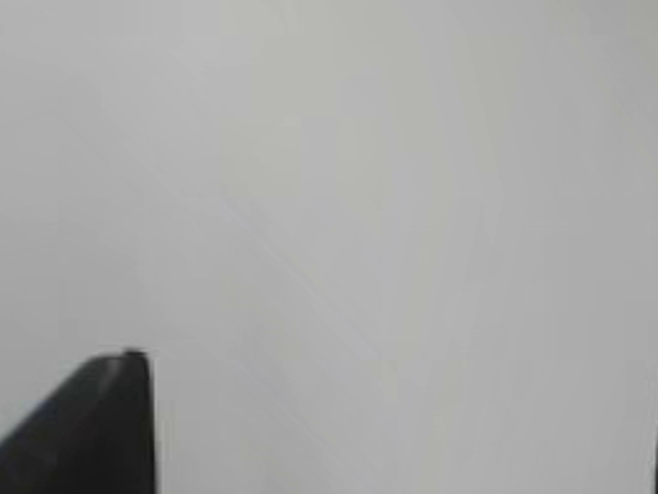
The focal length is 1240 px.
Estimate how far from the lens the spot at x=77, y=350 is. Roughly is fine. 38 cm.
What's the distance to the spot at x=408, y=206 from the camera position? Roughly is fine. 40 cm.
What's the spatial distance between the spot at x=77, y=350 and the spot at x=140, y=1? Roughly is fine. 13 cm.
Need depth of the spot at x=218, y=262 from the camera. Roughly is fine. 39 cm.
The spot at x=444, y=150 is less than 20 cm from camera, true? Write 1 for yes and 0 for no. 0
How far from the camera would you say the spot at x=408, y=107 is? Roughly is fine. 42 cm.
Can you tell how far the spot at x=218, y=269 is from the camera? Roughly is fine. 39 cm.
